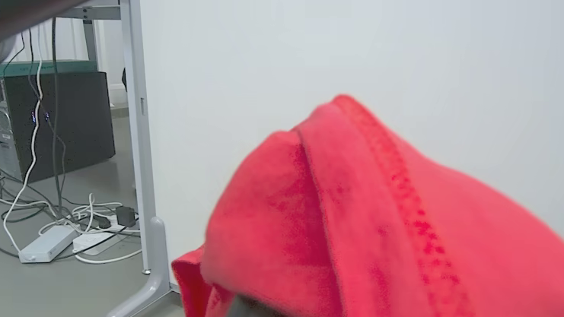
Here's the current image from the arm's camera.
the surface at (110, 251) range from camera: 45.8 in
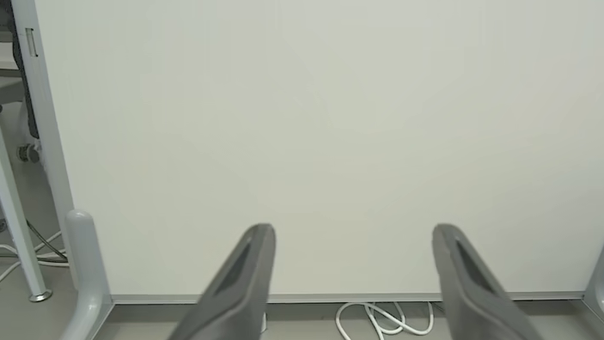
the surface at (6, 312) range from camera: 33.2 in
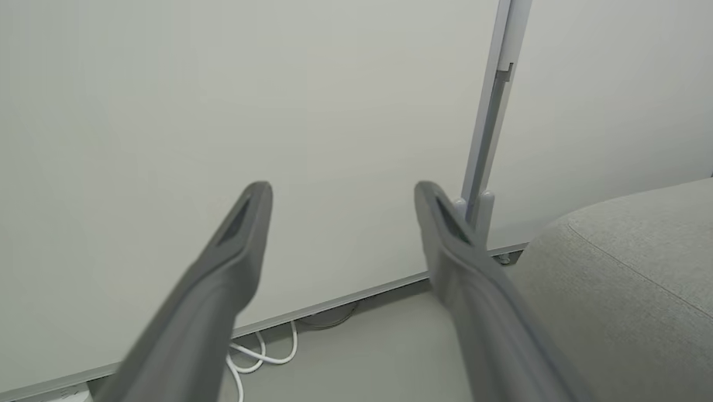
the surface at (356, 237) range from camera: 26.7 in
